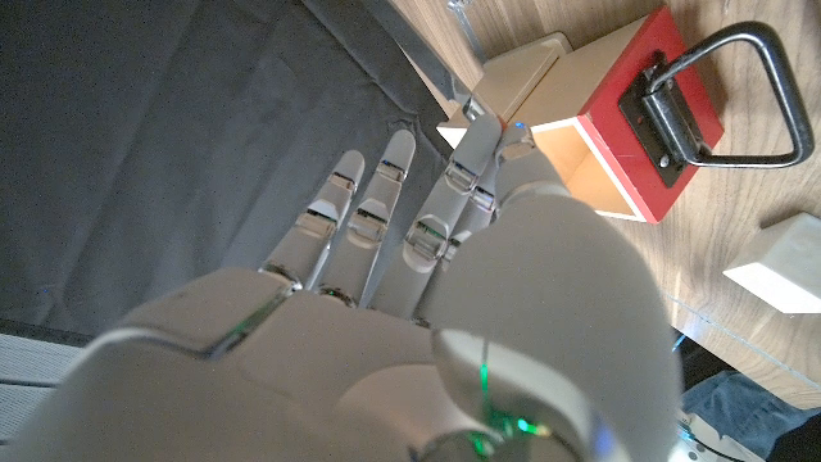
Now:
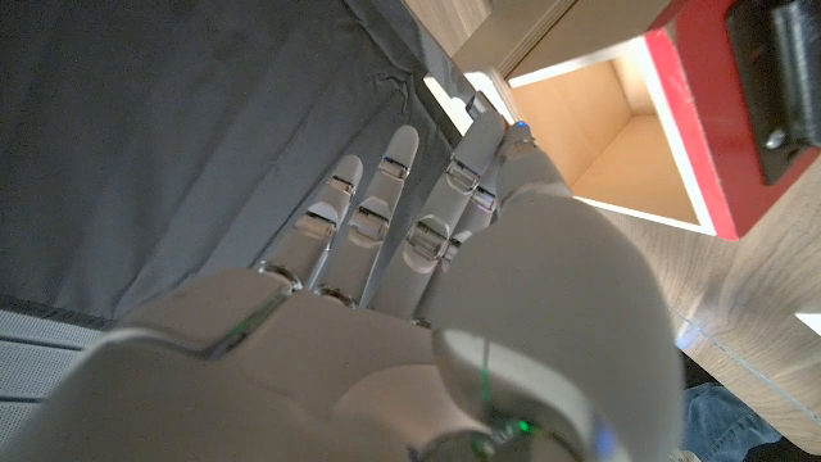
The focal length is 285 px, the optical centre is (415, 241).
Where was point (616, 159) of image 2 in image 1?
[585, 175]
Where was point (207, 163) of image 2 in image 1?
[254, 206]
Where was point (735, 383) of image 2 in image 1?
[727, 353]
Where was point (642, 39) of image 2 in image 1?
[575, 119]
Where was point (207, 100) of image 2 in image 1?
[255, 155]
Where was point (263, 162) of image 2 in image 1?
[298, 200]
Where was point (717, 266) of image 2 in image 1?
[682, 247]
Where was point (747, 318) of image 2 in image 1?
[715, 289]
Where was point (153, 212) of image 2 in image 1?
[210, 251]
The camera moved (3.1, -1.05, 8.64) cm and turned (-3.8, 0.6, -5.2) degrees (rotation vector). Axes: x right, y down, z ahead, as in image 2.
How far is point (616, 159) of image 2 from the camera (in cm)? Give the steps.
Same point in image 1: (585, 175)
Lens distortion: small
Corrected for the turn = (585, 175) rotated by (3.8, -0.6, 5.2) degrees = (590, 171)
Shift in x = 590 - 616 = -26 px
Pixels from centre = 590 - 415 = 175 px
Depth = (focal length * move right - pixels from centre * move ahead) / shift = (285 * 3.1 - 175 * 8.64) / (-26) = (883.5 - 1512) / (-26) = -628.5 / (-26) = 24.2 cm
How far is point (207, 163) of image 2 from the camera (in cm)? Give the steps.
Same point in image 1: (254, 206)
Lens distortion: small
Corrected for the turn = (254, 206) rotated by (3.8, -0.6, 5.2) degrees = (253, 171)
Shift in x = 253 - 207 = 46 px
Pixels from centre = 253 - 415 = -162 px
Depth = (focal length * move right - pixels from centre * move ahead) / shift = (285 * 3.1 - (-162) * 8.64) / 46 = (883.5 - (-1399.68)) / 46 = 2283.18 / 46 = 49.6 cm
